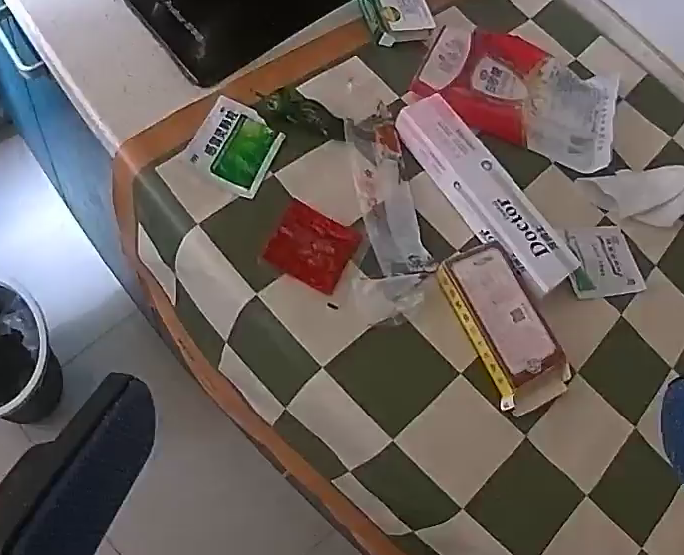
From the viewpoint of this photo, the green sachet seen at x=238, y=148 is 517 millimeters away.
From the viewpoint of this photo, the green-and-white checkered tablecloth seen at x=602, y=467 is 464 millimeters away.
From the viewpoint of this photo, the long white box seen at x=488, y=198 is 512 millimeters away.
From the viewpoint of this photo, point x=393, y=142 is 548 millimeters away.
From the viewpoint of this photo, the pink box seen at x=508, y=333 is 479 millimeters away.
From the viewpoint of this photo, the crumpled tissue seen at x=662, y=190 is 581 millimeters away.
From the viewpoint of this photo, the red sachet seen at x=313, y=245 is 494 millimeters away.
